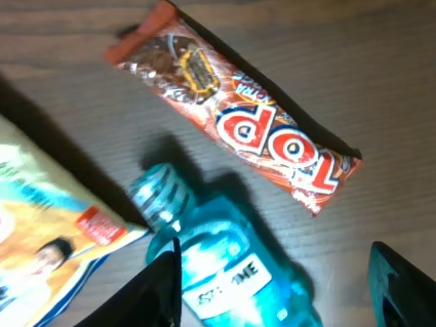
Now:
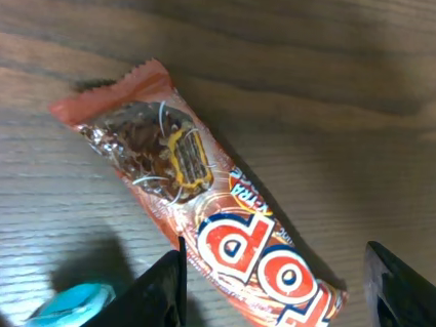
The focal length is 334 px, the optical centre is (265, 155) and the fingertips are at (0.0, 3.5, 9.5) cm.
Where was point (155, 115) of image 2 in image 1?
[166, 45]
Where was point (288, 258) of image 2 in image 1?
[291, 135]
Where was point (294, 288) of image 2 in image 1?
[299, 156]
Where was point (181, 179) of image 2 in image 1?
[195, 88]
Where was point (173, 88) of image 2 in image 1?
[179, 20]
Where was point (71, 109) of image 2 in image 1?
[114, 53]
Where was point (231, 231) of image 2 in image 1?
[241, 119]
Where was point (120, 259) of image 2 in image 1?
[177, 149]
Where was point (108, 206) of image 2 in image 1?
[160, 115]
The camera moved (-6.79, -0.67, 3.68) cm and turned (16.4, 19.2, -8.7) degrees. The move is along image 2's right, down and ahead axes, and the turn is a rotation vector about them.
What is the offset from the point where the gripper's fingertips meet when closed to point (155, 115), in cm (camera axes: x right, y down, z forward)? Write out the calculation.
Same point in image 1: (166, 45)
Lens distortion: small
Without the rotation = (166, 45) rotated by (-16.4, -19.2, 8.7) degrees = (50, 112)
Shift in x = 50 − 155 = -105 px
Pixels from centre = 50 − 265 = -215 px
Depth = (focal length × move right − pixels from centre × move ahead) / shift = (334 × (-6.79) − (-215) × 3.68) / (-105) = (-2267.86 − (-791.2)) / (-105) = -1476.66 / (-105) = 14.1 cm
Right of the camera = (x − centre x) × depth / focal length = (155 − 265) × 14.1 / 334 = -4.6 cm
Down from the camera = (y − centre y) × depth / focal length = (115 − 155) × 14.1 / 334 = -1.7 cm
Offset = (right, down, depth) − fingertips = (-4.6, -1.7, 14.1) − (0.0, 3.5, 9.5) = (-4.6, -5.2, 4.6) cm
Would closing now pinch that exact spot? no
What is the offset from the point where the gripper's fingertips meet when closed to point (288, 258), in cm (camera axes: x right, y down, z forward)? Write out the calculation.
Same point in image 1: (291, 135)
Lens distortion: small
Without the rotation = (291, 135) rotated by (-16.4, -19.2, 8.7) degrees = (171, 229)
Shift in x = 171 − 288 = -117 px
Pixels from centre = 171 − 265 = -94 px
Depth = (focal length × move right − pixels from centre × move ahead) / shift = (334 × (-6.79) − (-94) × 3.68) / (-117) = (-2267.86 − (-345.92)) / (-117) = -1921.94 / (-117) = 16.4 cm
Right of the camera = (x − centre x) × depth / focal length = (288 − 265) × 16.4 / 334 = 1.1 cm
Down from the camera = (y − centre y) × depth / focal length = (258 − 155) × 16.4 / 334 = 5.1 cm
Offset = (right, down, depth) − fingertips = (1.1, 5.1, 16.4) − (0.0, 3.5, 9.5) = (1.1, 1.6, 6.9) cm
Would closing now pinch that exact spot? no
